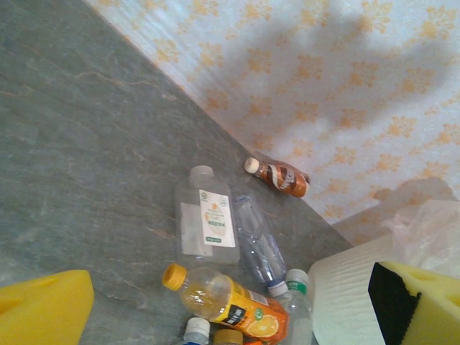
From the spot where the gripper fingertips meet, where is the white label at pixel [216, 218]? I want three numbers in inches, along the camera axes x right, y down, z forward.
(-0.6, 1.4, 13.4)
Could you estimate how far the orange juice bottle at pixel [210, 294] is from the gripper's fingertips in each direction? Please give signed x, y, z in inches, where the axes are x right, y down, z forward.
(-0.9, 4.8, 10.6)
